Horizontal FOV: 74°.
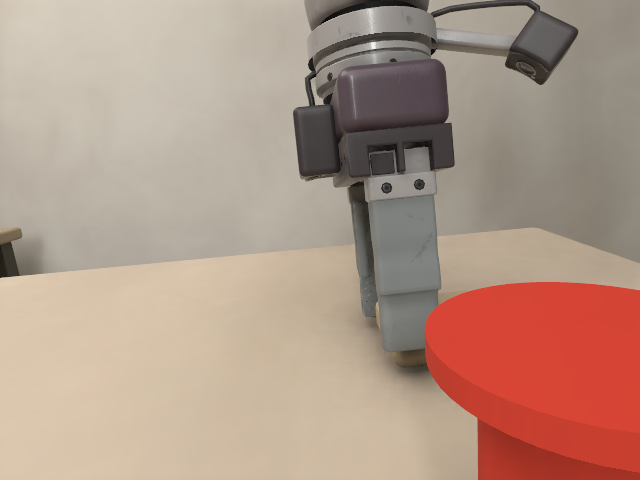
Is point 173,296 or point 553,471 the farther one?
point 173,296

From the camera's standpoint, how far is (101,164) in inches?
60.30

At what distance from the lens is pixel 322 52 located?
21.7 cm

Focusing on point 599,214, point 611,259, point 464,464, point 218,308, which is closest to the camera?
point 464,464

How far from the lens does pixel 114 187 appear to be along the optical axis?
1.550 metres

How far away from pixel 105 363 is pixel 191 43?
1446 millimetres

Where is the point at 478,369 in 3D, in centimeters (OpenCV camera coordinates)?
(2.3, 1.9, 6.3)

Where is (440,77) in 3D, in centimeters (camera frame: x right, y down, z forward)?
(5.3, -7.2, 18.9)

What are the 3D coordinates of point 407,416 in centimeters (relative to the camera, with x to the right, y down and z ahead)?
(3.7, 7.6, 18.3)

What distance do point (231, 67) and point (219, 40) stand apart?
0.309 ft

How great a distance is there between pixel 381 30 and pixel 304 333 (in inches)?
7.02

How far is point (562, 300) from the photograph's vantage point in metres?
0.085

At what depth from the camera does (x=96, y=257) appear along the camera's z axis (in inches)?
63.12

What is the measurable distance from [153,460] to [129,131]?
154.6 cm

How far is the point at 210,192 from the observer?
1.566m

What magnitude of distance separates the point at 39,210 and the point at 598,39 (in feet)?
6.861

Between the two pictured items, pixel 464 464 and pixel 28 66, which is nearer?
pixel 464 464

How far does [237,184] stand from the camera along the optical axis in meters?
1.564

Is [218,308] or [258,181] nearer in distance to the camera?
[218,308]

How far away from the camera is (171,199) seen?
1567 millimetres

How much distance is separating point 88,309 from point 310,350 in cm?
21.6

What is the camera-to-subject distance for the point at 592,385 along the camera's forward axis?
0.186ft

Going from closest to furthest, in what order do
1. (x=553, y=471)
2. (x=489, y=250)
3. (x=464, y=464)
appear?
(x=553, y=471) < (x=464, y=464) < (x=489, y=250)
